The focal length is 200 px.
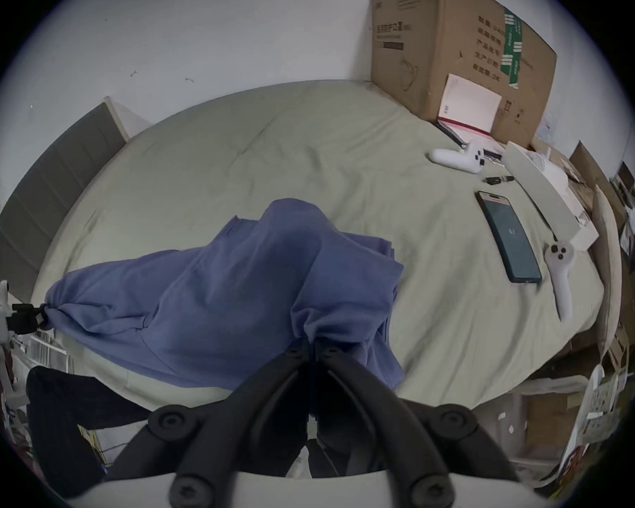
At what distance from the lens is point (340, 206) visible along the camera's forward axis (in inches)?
9.16

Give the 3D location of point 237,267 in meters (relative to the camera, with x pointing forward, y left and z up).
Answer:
(0.151, 0.064, -0.011)

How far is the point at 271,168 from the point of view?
28.4cm

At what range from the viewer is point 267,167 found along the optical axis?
0.938ft

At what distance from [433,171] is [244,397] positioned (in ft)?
1.191

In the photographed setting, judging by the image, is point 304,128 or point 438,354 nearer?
point 438,354

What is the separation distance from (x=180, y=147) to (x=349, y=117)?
439mm

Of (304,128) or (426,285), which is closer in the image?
(426,285)

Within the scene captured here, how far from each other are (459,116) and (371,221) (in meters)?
0.534

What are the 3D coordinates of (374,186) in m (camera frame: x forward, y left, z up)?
(0.252, -0.077, 0.090)

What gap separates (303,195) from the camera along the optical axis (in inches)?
9.69

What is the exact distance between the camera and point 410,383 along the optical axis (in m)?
0.130

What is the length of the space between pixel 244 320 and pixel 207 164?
1.053ft

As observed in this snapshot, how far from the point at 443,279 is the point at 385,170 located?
181 millimetres

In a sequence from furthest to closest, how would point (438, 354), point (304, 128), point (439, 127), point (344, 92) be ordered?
point (344, 92) → point (439, 127) → point (304, 128) → point (438, 354)

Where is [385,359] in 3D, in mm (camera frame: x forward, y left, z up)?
(128, -51, -77)

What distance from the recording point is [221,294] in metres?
0.146

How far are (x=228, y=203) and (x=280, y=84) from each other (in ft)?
2.866

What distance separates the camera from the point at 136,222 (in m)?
0.251

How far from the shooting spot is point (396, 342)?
15.0 centimetres

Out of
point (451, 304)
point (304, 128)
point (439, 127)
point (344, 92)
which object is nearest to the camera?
point (451, 304)

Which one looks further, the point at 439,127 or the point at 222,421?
the point at 439,127

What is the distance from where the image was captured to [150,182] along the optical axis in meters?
0.317
